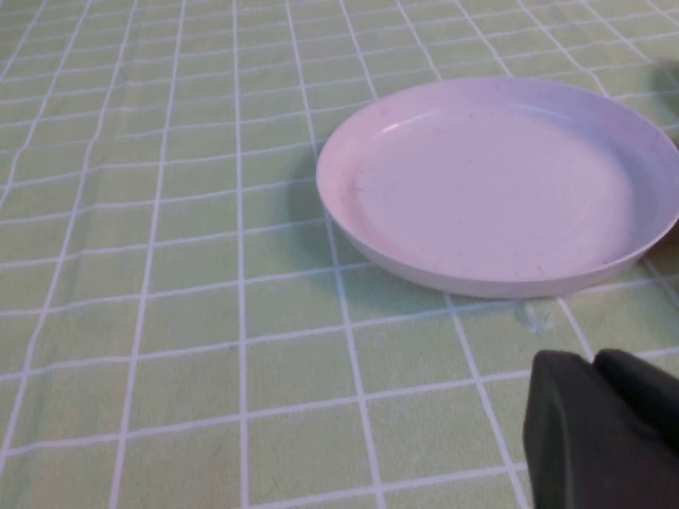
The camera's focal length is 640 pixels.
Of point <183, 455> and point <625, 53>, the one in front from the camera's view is point <183, 455>.
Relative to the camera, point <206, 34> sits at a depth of 564 mm.
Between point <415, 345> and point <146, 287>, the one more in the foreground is point <415, 345>.
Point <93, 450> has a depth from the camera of 259 mm.
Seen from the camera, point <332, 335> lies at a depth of 292 mm.
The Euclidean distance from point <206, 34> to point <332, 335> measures 376 mm.
